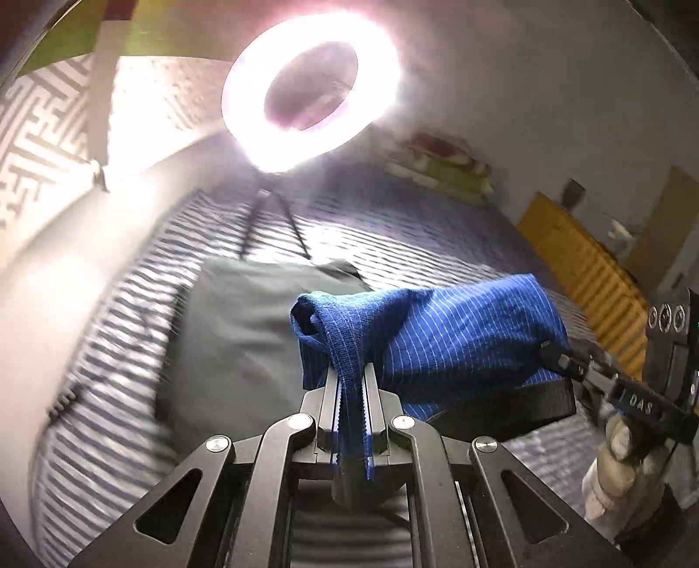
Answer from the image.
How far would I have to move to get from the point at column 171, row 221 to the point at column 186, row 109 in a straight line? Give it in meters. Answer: 0.244
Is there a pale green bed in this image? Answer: No
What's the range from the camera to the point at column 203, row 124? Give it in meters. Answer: 0.459
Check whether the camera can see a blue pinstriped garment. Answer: Yes
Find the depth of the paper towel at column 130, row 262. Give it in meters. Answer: Can't see any paper towel
